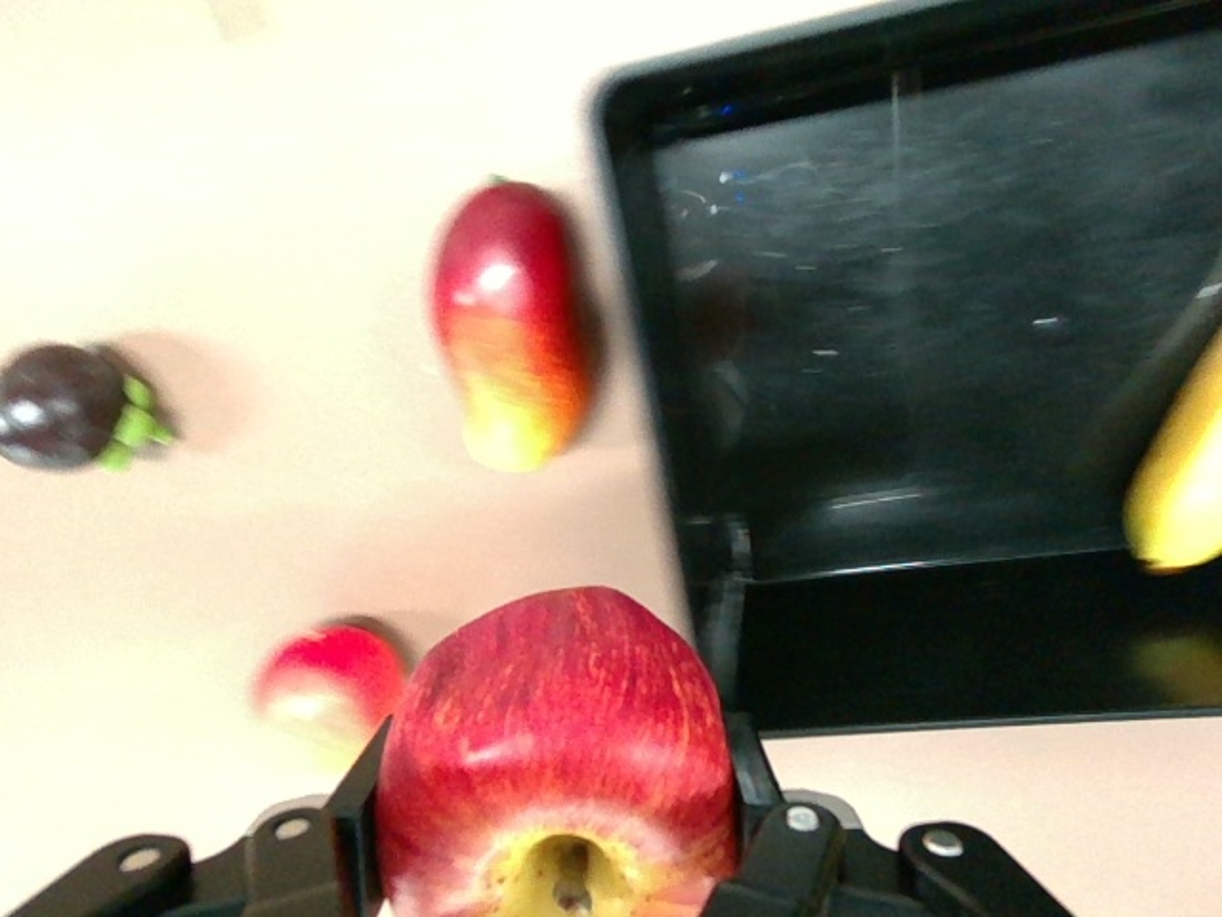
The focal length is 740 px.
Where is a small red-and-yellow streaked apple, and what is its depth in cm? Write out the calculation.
Pixel: (556, 734)
Edge pixels: (384, 751), (728, 751)
Size in the image = 728 − 384 = 344 px
Physical size ≈ 5.8 cm
Depth = focal length × physical size ÷ size in the image = 740 × 5.8 ÷ 344 = 12.5 cm
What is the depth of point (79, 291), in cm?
36.9
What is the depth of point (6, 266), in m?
0.369
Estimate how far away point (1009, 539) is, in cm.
34.7
